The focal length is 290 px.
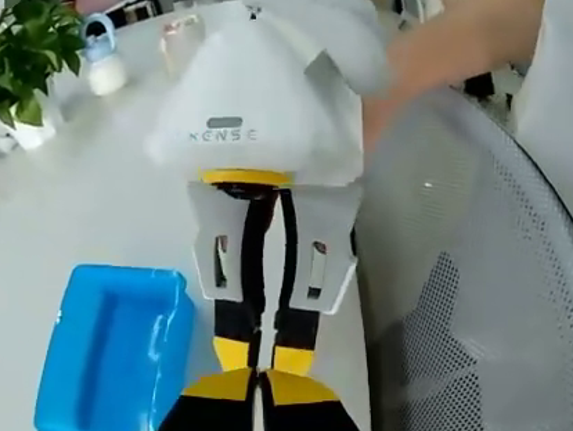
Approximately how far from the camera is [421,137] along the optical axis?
27.0 centimetres

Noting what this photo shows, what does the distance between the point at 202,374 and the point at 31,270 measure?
0.285 metres

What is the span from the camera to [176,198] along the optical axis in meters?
0.339

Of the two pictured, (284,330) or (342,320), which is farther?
(342,320)

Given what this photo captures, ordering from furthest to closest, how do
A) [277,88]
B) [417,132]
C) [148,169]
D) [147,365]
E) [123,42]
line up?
[123,42]
[148,169]
[417,132]
[147,365]
[277,88]

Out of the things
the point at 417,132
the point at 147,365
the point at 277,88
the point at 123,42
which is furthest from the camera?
the point at 123,42

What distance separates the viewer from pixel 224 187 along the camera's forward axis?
86mm

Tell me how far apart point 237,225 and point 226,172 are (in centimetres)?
6.5

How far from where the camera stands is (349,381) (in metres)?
0.209

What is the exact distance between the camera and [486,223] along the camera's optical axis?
0.199 meters

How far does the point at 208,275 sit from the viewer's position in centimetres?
14.5

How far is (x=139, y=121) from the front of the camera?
46.3cm

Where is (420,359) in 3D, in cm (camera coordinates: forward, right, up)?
(21.3, 11.9, -12.3)

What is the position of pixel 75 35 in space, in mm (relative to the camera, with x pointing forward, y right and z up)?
(399, -424, 383)

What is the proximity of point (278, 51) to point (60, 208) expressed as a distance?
432 mm

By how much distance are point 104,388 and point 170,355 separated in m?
0.096

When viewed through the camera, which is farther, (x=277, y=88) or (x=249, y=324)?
(x=249, y=324)

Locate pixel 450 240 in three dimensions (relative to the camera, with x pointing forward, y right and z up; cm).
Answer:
(23.0, 14.6, -2.1)

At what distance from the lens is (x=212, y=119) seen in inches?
2.74

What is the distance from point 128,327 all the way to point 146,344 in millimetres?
27

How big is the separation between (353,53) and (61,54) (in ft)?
2.014

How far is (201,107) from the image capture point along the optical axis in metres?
0.070

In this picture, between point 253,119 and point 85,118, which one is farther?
point 85,118
